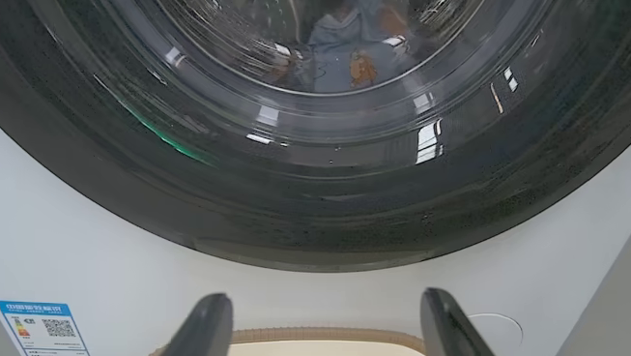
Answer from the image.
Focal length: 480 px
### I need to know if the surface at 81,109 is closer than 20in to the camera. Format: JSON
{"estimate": true}

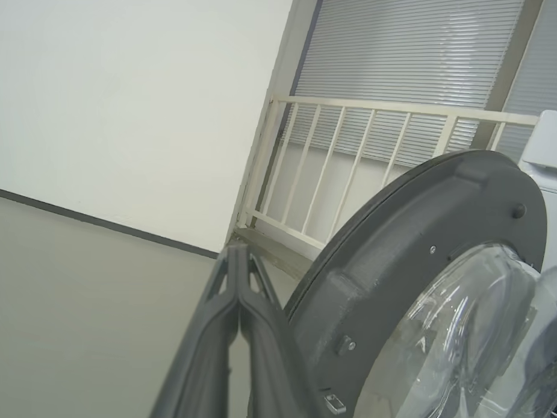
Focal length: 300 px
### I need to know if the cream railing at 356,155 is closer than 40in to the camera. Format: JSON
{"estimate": false}

